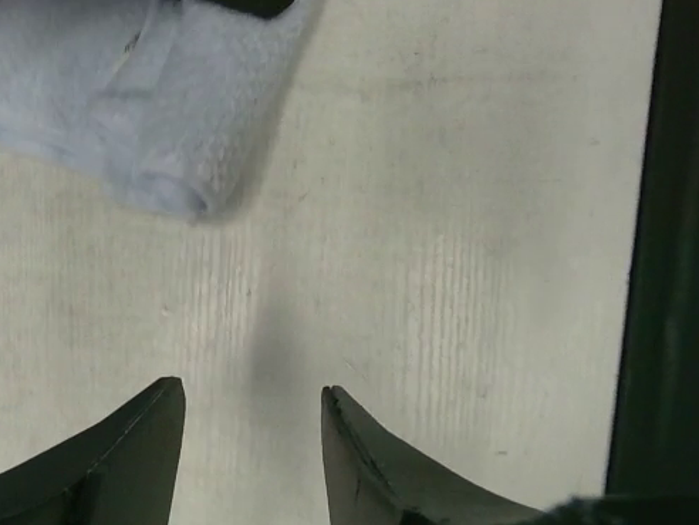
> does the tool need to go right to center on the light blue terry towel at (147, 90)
no
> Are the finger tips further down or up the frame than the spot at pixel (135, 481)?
up
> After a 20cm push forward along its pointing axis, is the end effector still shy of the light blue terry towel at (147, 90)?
no
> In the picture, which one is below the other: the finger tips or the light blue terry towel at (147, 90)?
the finger tips
